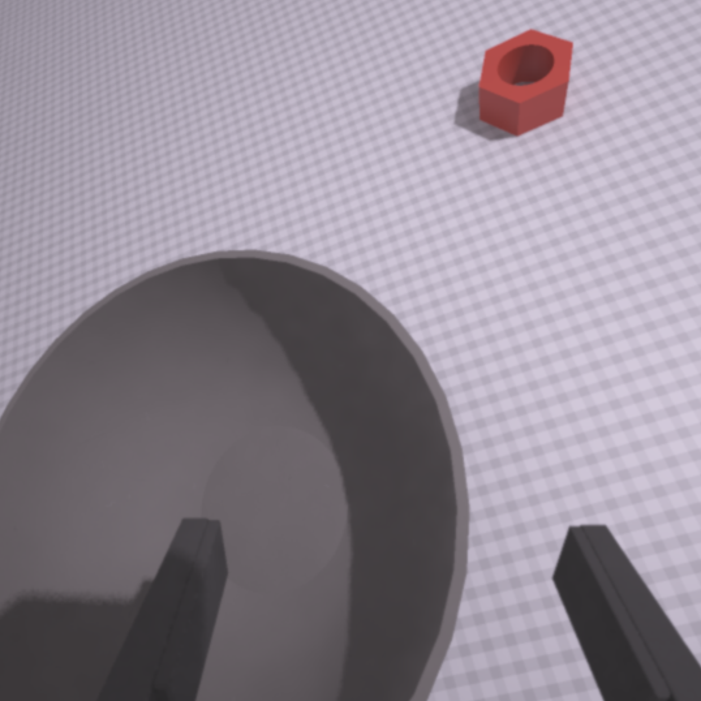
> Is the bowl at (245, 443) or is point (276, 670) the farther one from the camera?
the bowl at (245, 443)
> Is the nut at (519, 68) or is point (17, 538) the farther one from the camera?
the nut at (519, 68)
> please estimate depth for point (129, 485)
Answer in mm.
~200 millimetres
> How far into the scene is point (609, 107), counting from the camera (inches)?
~8.7 inches
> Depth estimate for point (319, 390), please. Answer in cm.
~19.9 centimetres
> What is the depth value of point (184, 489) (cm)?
~20.7 centimetres
